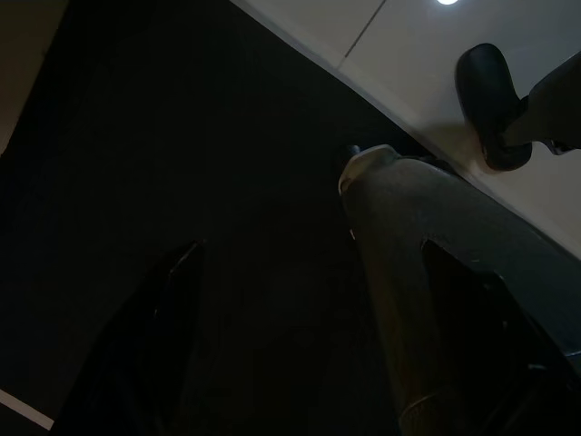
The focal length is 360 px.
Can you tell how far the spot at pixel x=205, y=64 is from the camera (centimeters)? around 53.8 centimeters
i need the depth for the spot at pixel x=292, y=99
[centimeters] around 54.9 centimeters
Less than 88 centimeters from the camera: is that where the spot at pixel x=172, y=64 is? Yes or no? yes
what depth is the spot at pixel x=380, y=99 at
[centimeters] around 54.8 centimeters
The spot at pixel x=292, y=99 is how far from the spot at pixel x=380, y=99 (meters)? around 0.134 meters
